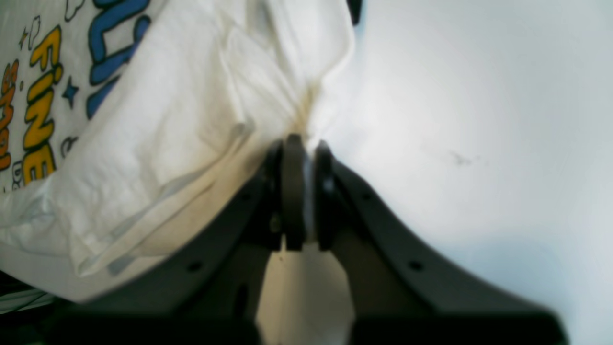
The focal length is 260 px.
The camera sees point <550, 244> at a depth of 8.4 centimeters.
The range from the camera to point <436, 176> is 9.7 centimeters.
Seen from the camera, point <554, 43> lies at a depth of 8.3 centimeters.
